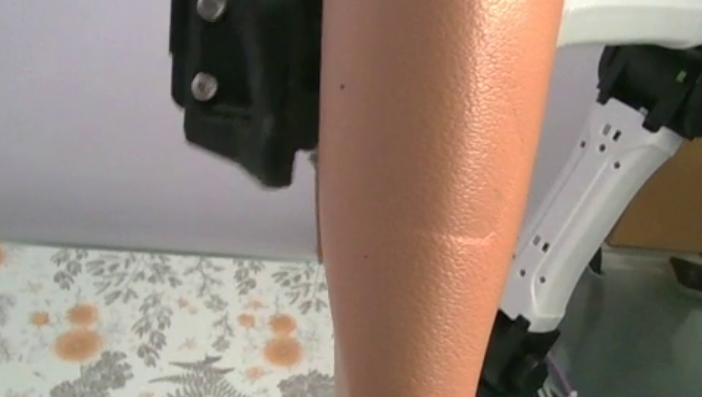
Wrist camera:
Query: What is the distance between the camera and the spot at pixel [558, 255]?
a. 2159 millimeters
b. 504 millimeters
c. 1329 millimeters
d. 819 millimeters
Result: b.
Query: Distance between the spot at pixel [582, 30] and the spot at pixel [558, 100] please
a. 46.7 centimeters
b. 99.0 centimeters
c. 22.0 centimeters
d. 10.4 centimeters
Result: a.
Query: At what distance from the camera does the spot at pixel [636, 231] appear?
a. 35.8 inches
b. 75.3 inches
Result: a.
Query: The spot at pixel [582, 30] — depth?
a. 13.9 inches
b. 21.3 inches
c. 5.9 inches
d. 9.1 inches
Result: a.
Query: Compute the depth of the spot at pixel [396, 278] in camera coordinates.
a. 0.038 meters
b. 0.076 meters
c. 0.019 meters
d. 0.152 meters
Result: b.
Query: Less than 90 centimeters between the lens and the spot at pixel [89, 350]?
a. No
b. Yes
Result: b.
